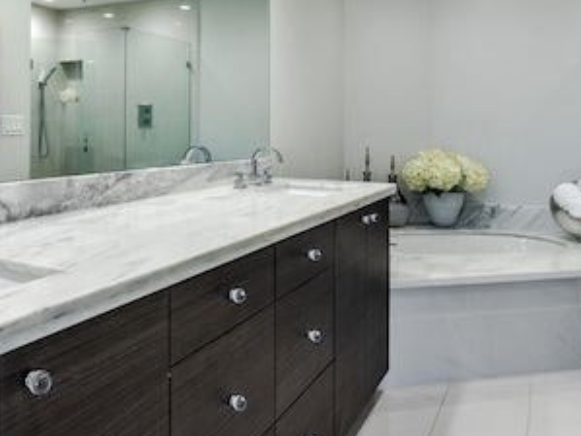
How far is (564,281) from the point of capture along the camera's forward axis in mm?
3058

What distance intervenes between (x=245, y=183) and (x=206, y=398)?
146 cm

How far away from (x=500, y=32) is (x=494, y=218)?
124 cm

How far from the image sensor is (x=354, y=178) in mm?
4023

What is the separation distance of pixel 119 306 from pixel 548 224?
11.8 ft

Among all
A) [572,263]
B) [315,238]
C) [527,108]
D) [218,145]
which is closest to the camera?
[315,238]

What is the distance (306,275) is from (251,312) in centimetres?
34

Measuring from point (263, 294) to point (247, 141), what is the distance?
1.48m

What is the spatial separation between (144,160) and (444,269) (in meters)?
1.64

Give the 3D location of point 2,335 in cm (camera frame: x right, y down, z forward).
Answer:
(-36, 15, 68)

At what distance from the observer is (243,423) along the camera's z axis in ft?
4.43

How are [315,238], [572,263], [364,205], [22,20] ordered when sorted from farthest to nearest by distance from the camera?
[572,263], [364,205], [315,238], [22,20]

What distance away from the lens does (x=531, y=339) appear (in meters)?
3.03

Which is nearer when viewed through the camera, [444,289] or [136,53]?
[136,53]

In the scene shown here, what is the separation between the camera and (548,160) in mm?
3929

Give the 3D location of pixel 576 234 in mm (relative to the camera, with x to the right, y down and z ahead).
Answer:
(1618, 66, 3637)

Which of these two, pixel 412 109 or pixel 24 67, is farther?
pixel 412 109

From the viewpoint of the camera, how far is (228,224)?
1464 mm

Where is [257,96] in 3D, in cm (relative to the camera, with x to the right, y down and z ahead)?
(-17, -61, 276)

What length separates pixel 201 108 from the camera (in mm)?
2451

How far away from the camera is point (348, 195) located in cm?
210

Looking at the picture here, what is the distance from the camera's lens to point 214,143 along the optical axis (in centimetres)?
256

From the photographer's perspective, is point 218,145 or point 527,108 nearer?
point 218,145
